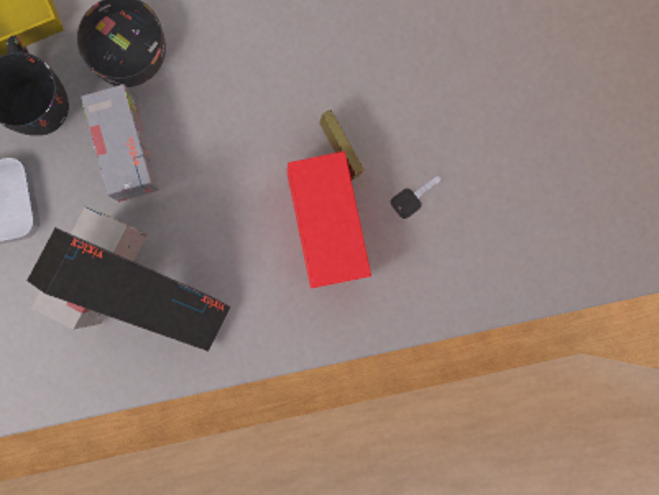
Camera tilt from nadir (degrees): 5°
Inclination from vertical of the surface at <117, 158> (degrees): 90°
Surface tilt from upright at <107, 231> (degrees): 89°
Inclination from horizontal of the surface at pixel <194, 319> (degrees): 51°
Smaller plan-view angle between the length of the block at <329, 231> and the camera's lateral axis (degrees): 78°
